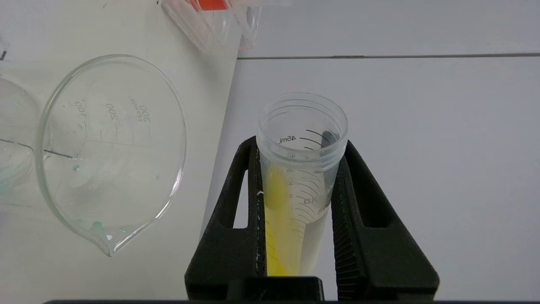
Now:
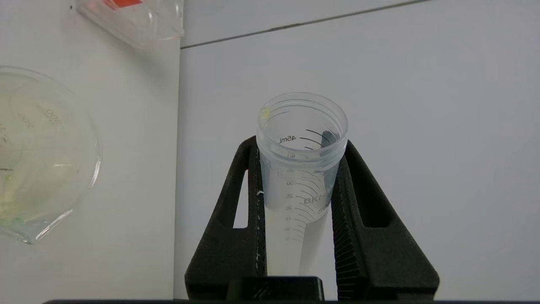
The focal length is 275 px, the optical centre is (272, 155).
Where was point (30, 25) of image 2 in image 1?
[121, 14]
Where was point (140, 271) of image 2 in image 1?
[162, 281]
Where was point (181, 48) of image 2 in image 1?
[238, 58]
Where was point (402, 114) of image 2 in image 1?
[462, 167]
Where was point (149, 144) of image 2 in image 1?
[194, 149]
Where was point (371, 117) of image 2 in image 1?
[428, 164]
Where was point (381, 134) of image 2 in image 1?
[436, 183]
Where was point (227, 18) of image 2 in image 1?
[289, 37]
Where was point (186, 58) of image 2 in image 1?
[240, 67]
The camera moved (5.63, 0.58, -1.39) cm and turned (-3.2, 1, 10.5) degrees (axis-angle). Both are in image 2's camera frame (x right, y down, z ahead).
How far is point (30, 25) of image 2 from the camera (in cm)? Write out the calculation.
In image 1: (121, 14)
Lens distortion: small
Without the rotation = (121, 14) rotated by (3.2, -1, -10.5) degrees = (85, 24)
Shift in x = 85 - 30 = 55 px
Pixels from centre = 85 - 272 = -187 px
Depth = (focal length * move right - pixels from centre * move ahead) / shift = (275 * 5.63 - (-187) * (-1.39)) / 55 = (1548.25 - 259.93) / 55 = 1288.32 / 55 = 23.4 cm
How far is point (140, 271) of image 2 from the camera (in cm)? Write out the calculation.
In image 1: (162, 281)
Lens distortion: small
Without the rotation = (162, 281) rotated by (3.2, -1, -10.5) degrees = (182, 281)
Shift in x = 182 - 140 = 42 px
Pixels from centre = 182 - 272 = -90 px
Depth = (focal length * move right - pixels from centre * move ahead) / shift = (275 * 5.63 - (-90) * (-1.39)) / 42 = (1548.25 - 125.1) / 42 = 1423.15 / 42 = 33.9 cm
